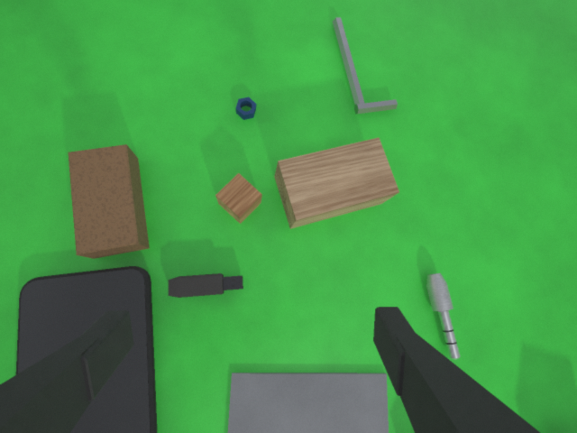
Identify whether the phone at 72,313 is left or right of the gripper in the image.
left
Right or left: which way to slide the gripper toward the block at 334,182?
right
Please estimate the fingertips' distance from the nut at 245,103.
161 millimeters
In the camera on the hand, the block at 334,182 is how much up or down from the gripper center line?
up: 44 millimeters
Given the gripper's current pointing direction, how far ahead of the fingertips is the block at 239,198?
82 millimeters
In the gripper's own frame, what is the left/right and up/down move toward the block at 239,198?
left: 16 millimeters / up: 35 millimeters
